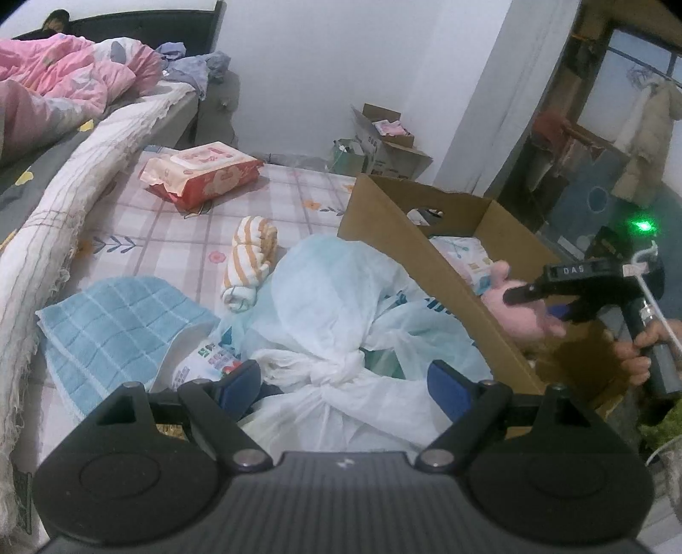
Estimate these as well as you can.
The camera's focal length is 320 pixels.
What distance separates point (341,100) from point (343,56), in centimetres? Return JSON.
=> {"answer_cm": 28.5}
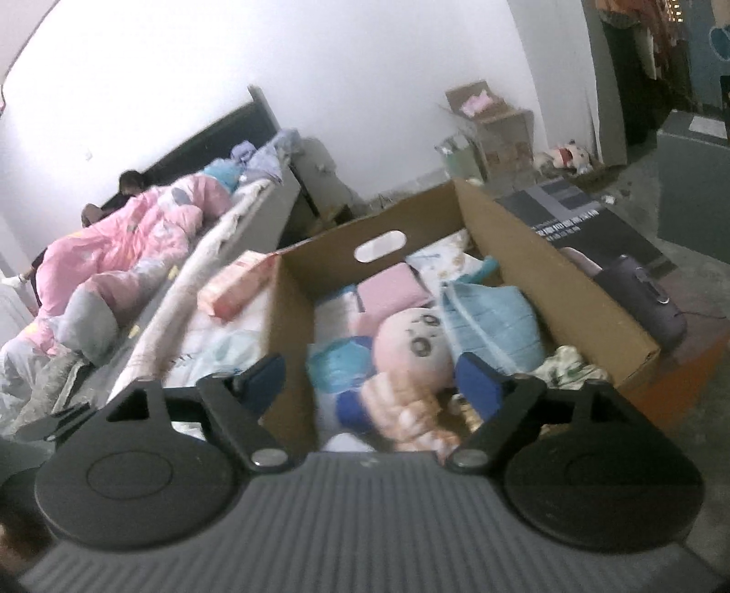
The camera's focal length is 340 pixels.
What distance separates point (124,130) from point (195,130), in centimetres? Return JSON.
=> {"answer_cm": 65.3}
